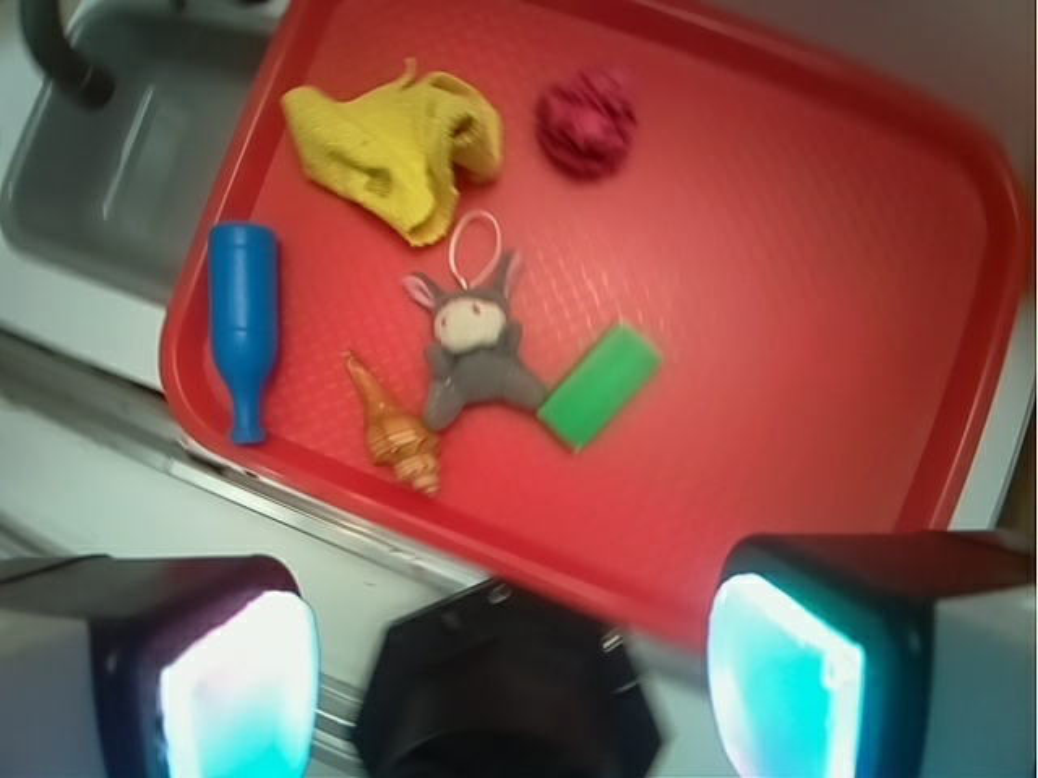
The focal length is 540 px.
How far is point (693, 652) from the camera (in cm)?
26.9
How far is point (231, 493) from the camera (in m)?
0.294
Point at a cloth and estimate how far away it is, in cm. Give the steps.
Location: (393, 146)
Opposite edges: (347, 200), (432, 71)
Size in the image = √((432 - 347)² + (200 - 71)²) = 154 px
Real size ≈ 7.6 cm
Depth = focal length · real size / size in the image = 540 · 7.6 / 154 = 26.6 cm
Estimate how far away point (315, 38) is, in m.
0.280
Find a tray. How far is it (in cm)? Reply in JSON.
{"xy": [844, 373], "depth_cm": 26.5}
